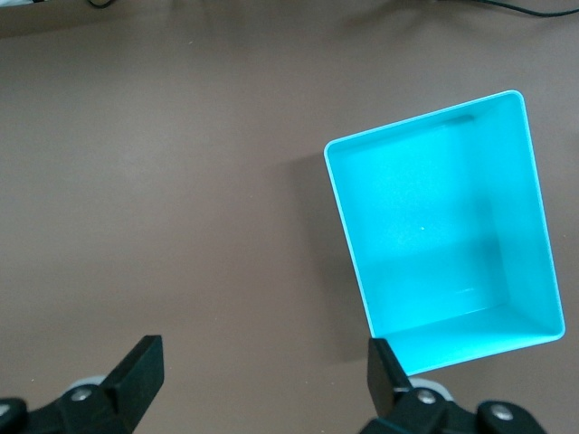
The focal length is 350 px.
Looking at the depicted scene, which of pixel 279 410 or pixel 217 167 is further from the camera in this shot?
pixel 279 410

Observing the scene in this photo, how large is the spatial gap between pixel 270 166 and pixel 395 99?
20.8 centimetres

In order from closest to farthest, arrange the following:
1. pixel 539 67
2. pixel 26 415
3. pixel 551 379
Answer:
pixel 26 415 < pixel 539 67 < pixel 551 379

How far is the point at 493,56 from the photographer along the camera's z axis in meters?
0.50

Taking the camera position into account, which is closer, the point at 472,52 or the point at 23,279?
the point at 472,52

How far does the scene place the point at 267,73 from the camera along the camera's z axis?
50.8 centimetres

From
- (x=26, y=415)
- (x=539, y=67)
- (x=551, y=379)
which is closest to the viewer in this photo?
(x=26, y=415)

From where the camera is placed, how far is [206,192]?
0.53m

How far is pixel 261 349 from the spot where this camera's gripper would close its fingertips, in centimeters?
42.9

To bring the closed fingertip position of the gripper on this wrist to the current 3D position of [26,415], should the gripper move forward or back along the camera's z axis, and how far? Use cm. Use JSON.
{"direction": "back", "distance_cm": 6.0}

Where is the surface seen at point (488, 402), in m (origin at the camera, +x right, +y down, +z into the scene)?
(0.057, 0.053, 0.100)

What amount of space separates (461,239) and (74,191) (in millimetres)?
599

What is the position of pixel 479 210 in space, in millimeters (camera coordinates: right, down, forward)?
(281, -12, 523)

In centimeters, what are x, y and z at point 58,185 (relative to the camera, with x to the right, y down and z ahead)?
(-36.2, -5.1, 53.8)

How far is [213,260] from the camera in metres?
0.55

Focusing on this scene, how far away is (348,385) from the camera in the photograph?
567 mm

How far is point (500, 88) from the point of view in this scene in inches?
19.71

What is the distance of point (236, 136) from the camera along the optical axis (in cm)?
52.0

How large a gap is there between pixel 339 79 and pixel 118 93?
327 millimetres

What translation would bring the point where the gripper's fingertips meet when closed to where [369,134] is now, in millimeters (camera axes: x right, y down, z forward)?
(106, -162, 262)

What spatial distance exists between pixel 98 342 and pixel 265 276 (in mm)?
299

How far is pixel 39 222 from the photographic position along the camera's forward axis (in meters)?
0.55

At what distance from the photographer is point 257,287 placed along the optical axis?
549 millimetres

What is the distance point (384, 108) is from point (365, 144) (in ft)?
0.19

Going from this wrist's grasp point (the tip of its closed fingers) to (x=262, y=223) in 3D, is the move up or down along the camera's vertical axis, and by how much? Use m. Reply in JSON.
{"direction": "up", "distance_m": 0.052}

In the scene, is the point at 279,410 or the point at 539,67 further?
the point at 279,410

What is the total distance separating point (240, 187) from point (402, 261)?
0.27 metres
